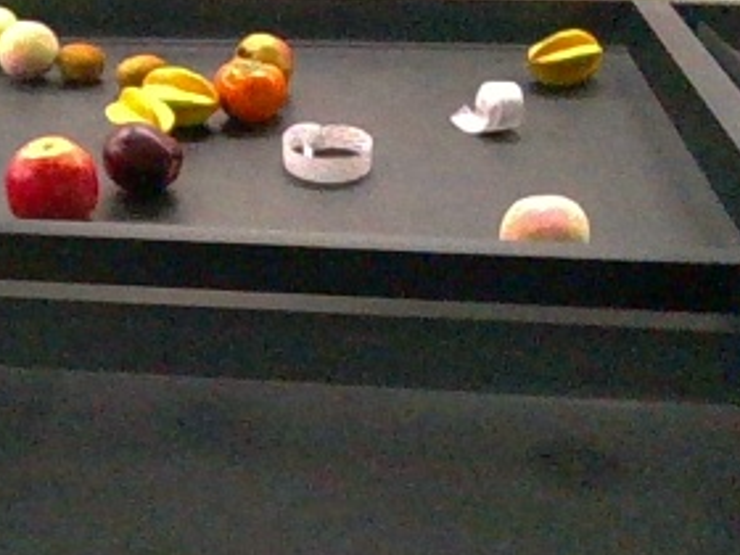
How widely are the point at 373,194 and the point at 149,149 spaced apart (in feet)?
0.764

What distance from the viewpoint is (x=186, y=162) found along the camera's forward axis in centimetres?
111.7

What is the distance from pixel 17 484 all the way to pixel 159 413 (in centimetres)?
12.1

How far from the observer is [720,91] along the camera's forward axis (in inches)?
46.39

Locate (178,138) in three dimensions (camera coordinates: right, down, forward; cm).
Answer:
(-21.6, -15.6, 116.5)

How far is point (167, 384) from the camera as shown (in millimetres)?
811

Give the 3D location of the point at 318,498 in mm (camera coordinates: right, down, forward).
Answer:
(-36, 149, 717)

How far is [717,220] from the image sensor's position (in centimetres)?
107.4

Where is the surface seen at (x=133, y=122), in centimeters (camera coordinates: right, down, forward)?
(-24.6, -16.1, 107.0)

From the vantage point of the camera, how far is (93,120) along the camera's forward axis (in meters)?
1.196

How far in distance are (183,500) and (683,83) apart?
79.3 centimetres

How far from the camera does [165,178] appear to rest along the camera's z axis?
1056 mm

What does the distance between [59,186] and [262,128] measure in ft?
0.964

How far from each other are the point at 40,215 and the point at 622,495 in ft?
1.891

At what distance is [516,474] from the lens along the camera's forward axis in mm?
756

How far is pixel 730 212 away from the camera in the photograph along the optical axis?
1080 millimetres

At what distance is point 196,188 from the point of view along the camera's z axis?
42.31 inches

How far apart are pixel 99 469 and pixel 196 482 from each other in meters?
0.070
